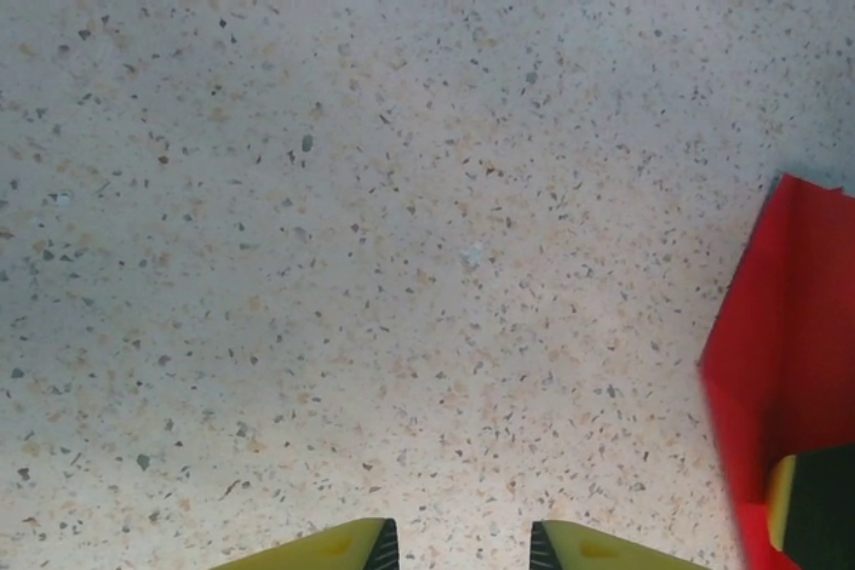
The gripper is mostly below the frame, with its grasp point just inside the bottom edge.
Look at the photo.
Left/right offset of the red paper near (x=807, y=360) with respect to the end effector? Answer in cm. Right 14.7 cm.
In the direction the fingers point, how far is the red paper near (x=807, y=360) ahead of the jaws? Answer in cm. ~14.3 cm.
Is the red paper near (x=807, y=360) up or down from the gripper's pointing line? Down.
